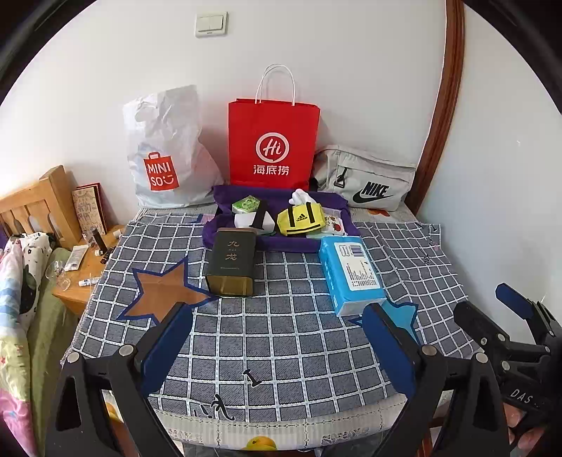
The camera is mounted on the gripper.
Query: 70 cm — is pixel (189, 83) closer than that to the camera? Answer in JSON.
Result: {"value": true}
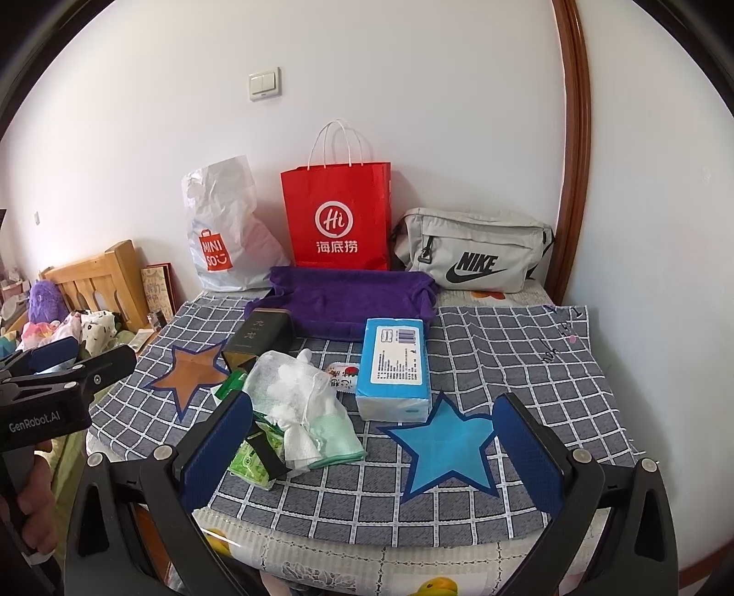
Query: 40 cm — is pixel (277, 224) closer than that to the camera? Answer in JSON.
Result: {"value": false}
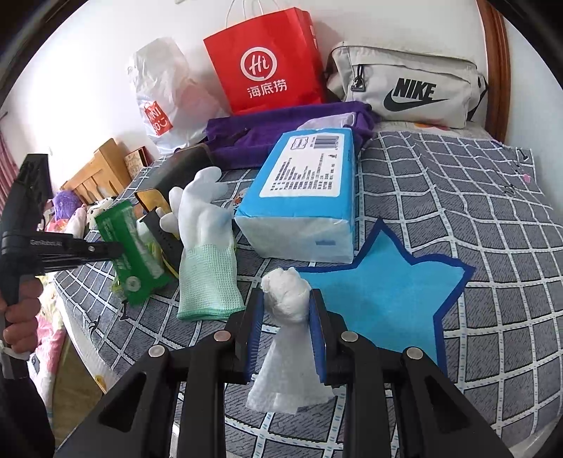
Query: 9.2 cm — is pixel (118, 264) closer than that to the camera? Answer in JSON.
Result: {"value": false}
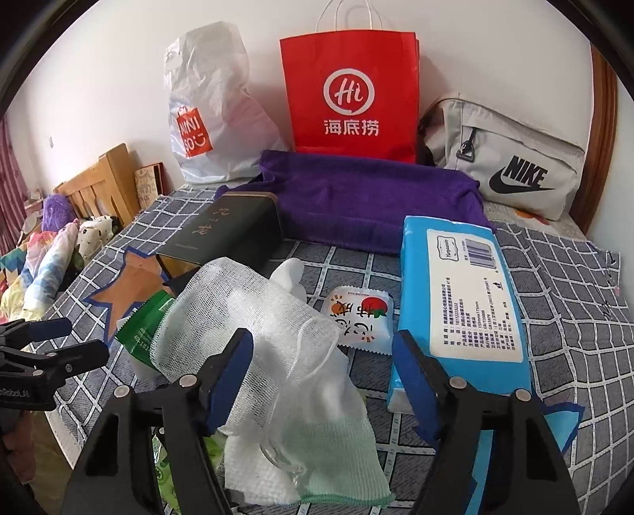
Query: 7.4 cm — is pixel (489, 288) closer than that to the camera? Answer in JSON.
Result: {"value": false}
